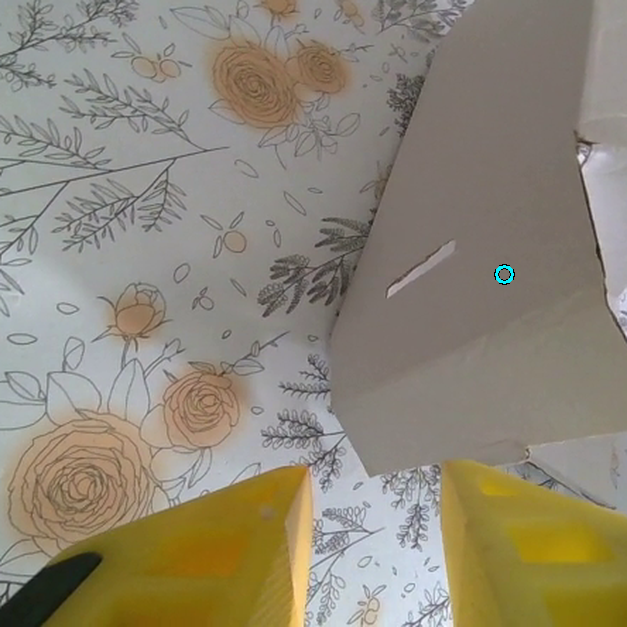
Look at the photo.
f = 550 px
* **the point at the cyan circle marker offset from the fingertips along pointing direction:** 5 cm
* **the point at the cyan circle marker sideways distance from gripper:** right by 3 cm
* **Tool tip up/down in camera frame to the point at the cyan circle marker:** up
